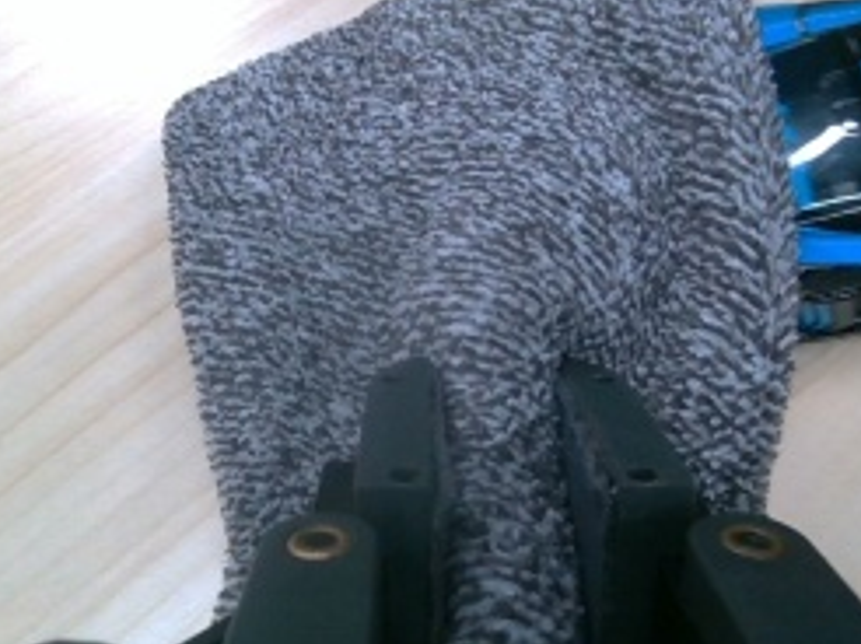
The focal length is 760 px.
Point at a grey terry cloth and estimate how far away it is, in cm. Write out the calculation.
Pixel: (477, 180)
Opposite edges: (206, 406), (791, 318)
Apparent size = √((791 − 206)² + (406 − 318)²) = 592 px
Real size ≈ 8.1 cm
Depth = focal length × real size ÷ apparent size = 760 × 8.1 ÷ 592 = 10.4 cm
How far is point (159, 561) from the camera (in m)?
0.132
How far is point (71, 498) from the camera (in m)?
0.137
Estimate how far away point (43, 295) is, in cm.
15.3
